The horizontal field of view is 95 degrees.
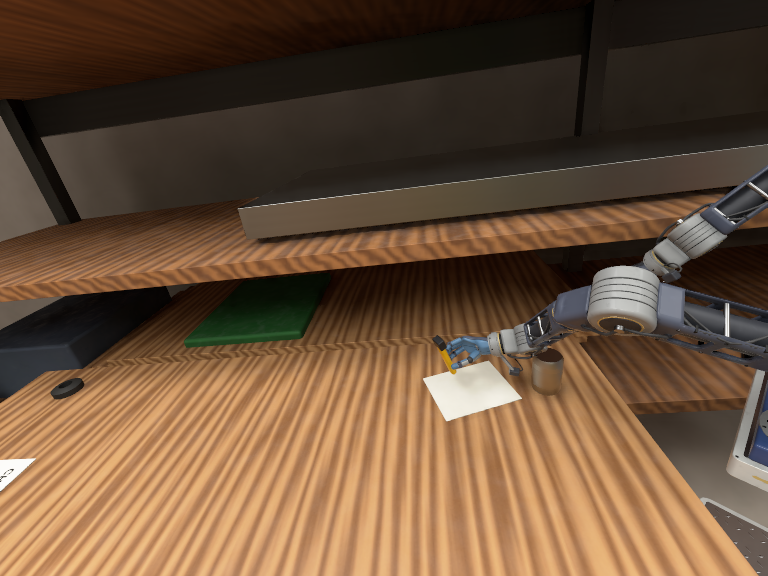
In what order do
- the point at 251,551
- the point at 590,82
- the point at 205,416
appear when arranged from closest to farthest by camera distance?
the point at 251,551 → the point at 205,416 → the point at 590,82

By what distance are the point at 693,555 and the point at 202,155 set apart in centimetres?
282.1

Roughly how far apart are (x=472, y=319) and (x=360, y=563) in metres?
0.892

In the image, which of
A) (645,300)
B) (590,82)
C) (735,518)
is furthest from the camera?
(590,82)

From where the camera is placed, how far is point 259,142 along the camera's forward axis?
7.560 ft

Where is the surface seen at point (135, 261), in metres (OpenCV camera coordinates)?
(-0.796, -0.085, 1.125)

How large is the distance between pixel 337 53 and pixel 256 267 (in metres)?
1.303

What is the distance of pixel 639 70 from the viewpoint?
2.016 metres

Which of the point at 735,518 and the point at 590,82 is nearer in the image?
the point at 735,518

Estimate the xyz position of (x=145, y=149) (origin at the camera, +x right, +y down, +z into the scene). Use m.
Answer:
(-1.606, -0.933, 2.366)

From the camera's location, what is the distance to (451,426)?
2.938ft

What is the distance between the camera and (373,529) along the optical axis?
69.2 cm

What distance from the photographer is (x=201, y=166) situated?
7.850 feet

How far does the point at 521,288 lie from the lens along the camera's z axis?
1.525m

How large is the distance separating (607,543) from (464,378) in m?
0.487

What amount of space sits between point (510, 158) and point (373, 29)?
80.1 centimetres

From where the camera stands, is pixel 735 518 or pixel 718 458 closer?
pixel 735 518

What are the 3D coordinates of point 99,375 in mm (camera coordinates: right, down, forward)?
(-1071, 329, 1322)

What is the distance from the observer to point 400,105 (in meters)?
2.164

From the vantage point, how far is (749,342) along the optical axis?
1.768ft

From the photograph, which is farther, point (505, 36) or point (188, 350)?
point (505, 36)

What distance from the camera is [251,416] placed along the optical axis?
40.19 inches

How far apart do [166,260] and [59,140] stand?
2187 mm
